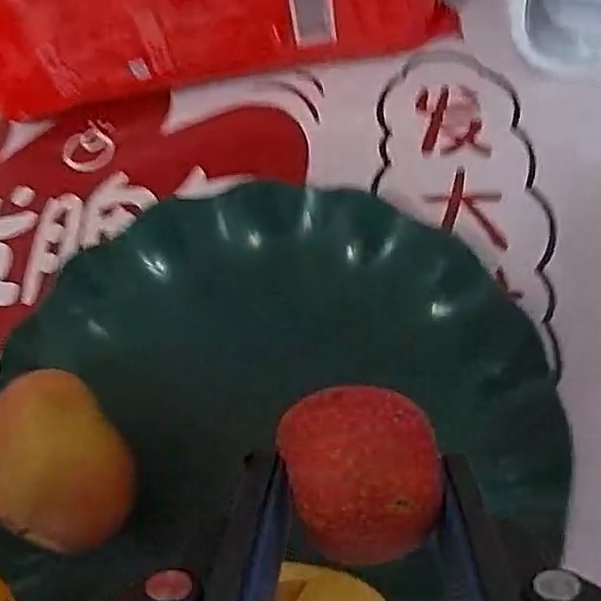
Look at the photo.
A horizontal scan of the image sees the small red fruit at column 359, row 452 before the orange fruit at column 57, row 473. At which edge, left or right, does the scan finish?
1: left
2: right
1: left
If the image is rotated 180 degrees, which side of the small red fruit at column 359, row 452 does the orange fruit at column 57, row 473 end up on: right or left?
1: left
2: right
2: right
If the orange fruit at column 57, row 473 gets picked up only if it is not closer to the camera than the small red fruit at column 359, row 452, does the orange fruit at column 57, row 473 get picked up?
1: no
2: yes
2: yes
